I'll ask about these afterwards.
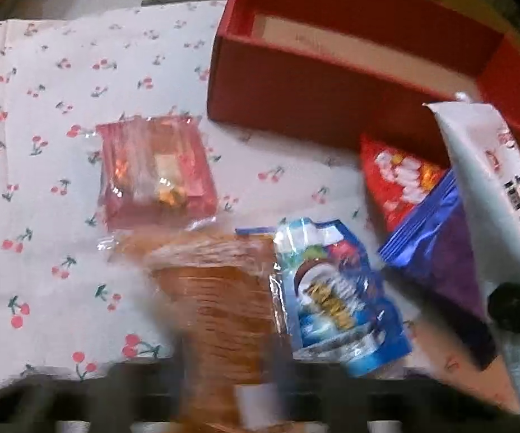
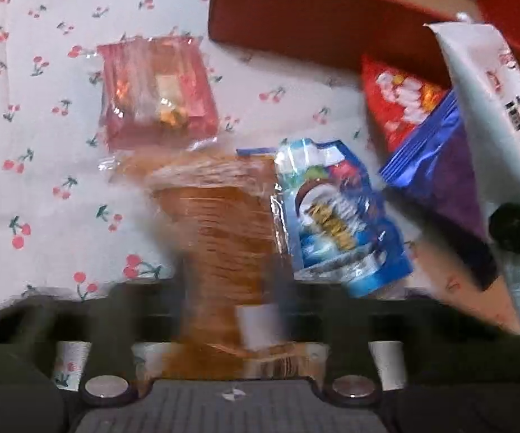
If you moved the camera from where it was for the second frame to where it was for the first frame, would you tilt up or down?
up
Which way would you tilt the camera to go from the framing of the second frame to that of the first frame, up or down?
up
